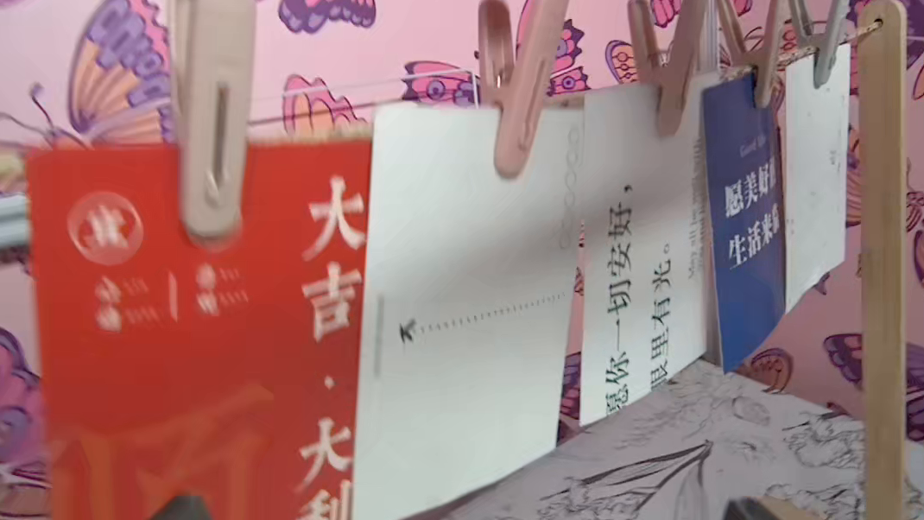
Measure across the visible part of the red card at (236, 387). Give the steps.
Real size ≈ 7.4 cm
Edges: (46, 394), (355, 384)
Apparent size = sqrt((355 - 46)^2 + (394 - 384)^2) = 309 px
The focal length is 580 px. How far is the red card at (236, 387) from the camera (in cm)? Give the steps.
Distance = focal length * real size / apparent size = 580 * 7.4 / 309 = 13.9 cm
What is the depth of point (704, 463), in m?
0.685
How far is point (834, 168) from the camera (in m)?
0.388
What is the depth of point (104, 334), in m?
0.129
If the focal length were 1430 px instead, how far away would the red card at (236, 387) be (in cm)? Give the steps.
Distance = focal length * real size / apparent size = 1430 * 7.4 / 309 = 34.2 cm
